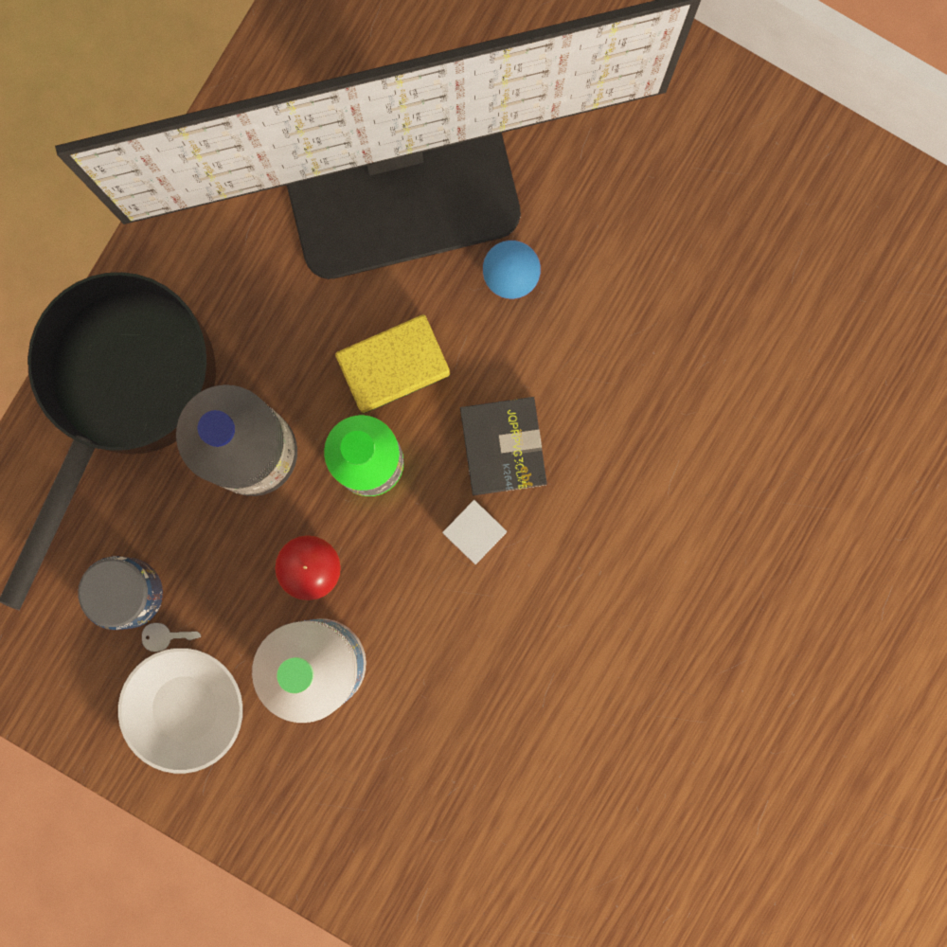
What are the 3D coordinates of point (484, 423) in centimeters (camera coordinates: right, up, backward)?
(1.1, 4.9, -211.7)

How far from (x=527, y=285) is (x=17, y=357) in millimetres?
1194

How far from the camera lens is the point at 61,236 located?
308.4 cm

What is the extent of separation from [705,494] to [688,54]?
0.440 metres

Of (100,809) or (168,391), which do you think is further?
(100,809)

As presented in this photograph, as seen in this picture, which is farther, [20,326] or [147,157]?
[20,326]

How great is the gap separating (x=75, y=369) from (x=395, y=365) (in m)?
0.320

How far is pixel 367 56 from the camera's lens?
2.164 m

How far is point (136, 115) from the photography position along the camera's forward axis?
309.3 cm

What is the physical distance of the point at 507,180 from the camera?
214.7 cm

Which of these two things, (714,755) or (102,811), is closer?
(714,755)

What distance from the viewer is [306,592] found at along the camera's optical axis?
2086 mm

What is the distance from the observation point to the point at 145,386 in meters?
2.143

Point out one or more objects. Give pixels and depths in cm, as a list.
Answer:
- block [474, 532]: 209.4 cm
- pot [109, 384]: 214.3 cm

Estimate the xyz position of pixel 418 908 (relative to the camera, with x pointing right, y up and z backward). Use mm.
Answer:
(-54, -425, -2118)

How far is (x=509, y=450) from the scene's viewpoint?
211.5 centimetres

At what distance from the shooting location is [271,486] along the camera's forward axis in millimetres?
2082

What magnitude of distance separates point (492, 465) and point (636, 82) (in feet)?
1.303
